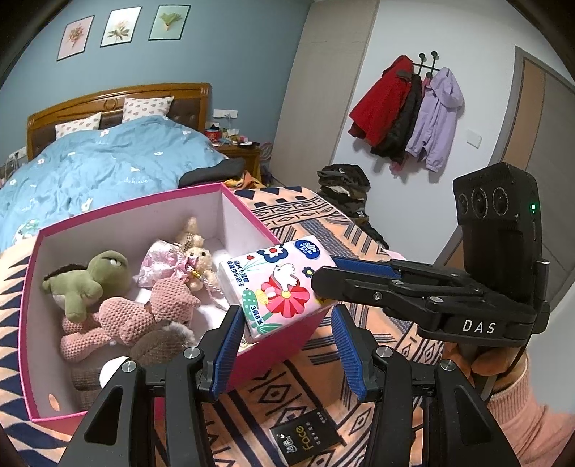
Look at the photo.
Relative to the camera, is point (413, 200) nearer than point (326, 131)? Yes or no?

yes

Please give distance of point (326, 131) from point (254, 247). Answer in centimetres. Round it. Reply in plain English.

Roughly 175 centimetres.

Depth to point (397, 99), please. Answer in centimetres. Round it. Reply in plain English.

109 centimetres from the camera.

Relative to the camera, is point (299, 346) farther off than point (377, 139)? Yes or no?

no

Could you figure out which of point (122, 340) and point (254, 247) is farther away? Reply in plain English.

Point (254, 247) lies farther out.

In three-dimensional space, how far apart are point (377, 139) and point (299, 346)? Answer in centimetres. Round it. Reply in plain English.

Estimated: 136 centimetres.

